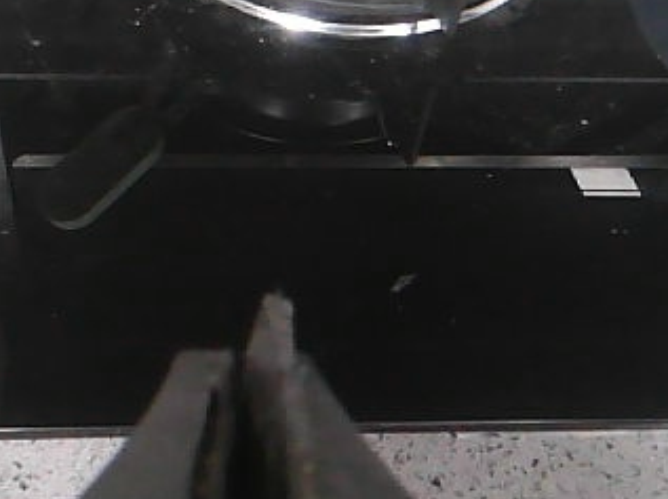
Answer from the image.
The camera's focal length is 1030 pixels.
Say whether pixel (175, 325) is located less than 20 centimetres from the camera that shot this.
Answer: no
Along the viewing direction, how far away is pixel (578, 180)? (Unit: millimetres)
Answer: 354 millimetres
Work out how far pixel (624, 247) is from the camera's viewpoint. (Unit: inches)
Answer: 13.4 inches
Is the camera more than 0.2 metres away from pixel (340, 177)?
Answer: yes
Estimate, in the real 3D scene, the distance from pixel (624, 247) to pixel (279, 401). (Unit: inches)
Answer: 10.0 inches
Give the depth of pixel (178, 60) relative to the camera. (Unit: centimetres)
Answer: 36.3 centimetres
